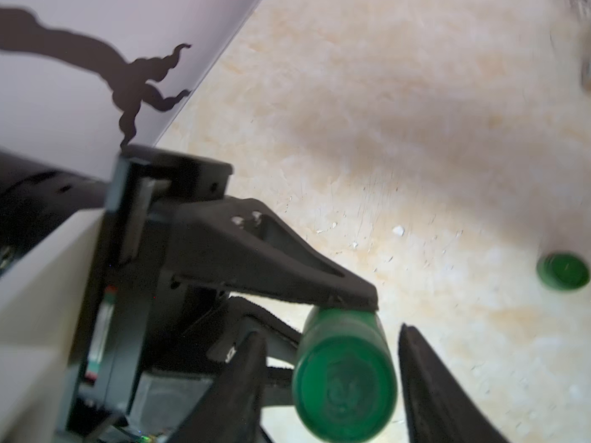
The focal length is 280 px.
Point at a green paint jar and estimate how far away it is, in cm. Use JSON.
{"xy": [339, 322], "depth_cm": 9.3}
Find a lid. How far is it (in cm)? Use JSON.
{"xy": [343, 391], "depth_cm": 8.5}
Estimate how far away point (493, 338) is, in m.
0.28
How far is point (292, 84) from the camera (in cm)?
46.1
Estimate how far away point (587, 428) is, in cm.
24.1
